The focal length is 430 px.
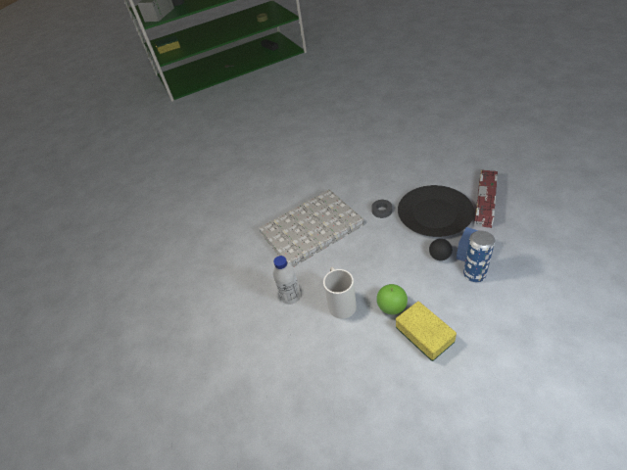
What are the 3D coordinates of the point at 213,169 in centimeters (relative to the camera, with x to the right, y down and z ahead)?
(-35.2, -22.8, 149.4)

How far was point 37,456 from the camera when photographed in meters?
0.890

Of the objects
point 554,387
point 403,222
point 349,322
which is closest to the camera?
point 554,387

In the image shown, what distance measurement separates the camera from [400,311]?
3.195 feet

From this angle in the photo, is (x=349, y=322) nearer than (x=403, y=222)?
Yes

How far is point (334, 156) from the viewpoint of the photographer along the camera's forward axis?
1450 mm

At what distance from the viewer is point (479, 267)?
984 mm

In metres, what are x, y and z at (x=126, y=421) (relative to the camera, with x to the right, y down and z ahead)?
(-0.401, 0.401, 0.915)

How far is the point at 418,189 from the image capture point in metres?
1.255

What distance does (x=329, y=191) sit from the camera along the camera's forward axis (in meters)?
1.291

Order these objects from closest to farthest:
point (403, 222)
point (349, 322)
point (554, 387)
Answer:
point (554, 387), point (349, 322), point (403, 222)

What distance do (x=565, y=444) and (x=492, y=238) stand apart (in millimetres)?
414

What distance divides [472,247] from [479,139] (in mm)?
597

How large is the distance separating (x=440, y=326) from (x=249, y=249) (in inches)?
22.17

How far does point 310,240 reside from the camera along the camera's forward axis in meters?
1.164

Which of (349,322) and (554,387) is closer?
(554,387)

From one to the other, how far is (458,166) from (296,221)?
1.772 ft

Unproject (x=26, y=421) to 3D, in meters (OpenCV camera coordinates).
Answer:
(-0.637, 0.415, 0.947)

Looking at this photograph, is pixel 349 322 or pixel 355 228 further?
pixel 355 228

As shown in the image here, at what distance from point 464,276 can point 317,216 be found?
0.429 m

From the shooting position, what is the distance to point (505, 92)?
5.145ft

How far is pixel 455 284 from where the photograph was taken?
40.71 inches

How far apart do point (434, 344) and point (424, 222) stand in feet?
1.287
